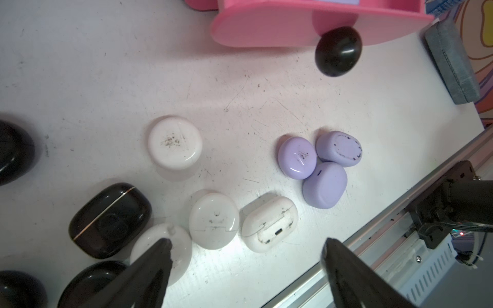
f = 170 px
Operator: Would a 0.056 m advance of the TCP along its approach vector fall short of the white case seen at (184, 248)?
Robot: no
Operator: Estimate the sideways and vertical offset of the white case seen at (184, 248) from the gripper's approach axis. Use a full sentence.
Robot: To center the white case seen at (184, 248) on the tool axis, the gripper moves 0.056 m to the left and 0.054 m down.
